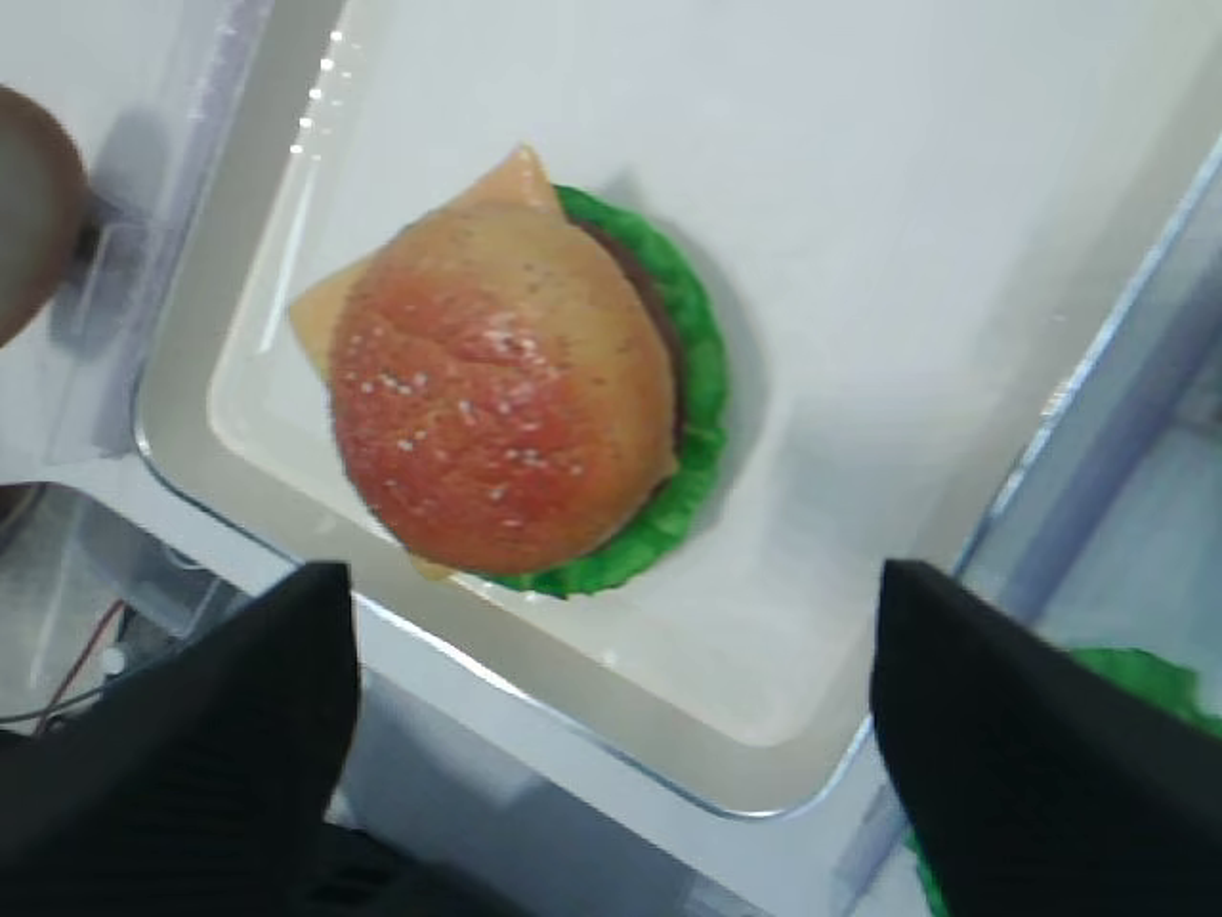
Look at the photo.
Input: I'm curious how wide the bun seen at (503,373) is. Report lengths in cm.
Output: 8.6 cm
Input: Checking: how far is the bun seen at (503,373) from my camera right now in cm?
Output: 20.9 cm
